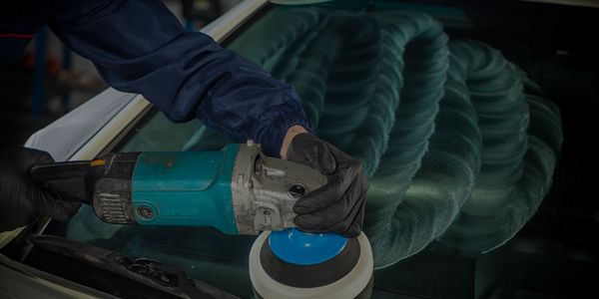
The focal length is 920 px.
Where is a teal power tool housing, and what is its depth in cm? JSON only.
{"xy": [187, 187], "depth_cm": 130.6}
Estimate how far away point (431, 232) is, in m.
1.358
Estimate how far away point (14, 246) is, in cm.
137.3
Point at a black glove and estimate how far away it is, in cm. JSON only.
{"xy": [334, 193], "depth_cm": 125.7}
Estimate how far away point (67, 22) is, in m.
1.534
